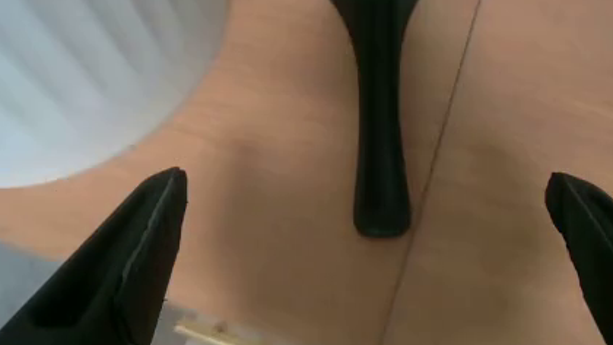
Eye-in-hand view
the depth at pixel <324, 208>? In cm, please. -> Roughly 18.5 cm.
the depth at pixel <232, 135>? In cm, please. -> Roughly 20.1 cm.
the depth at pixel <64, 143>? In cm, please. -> Roughly 20.2 cm.
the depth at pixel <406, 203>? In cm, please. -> Roughly 18.1 cm.
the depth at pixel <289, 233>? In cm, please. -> Roughly 18.3 cm.
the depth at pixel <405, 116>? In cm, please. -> Roughly 20.0 cm.
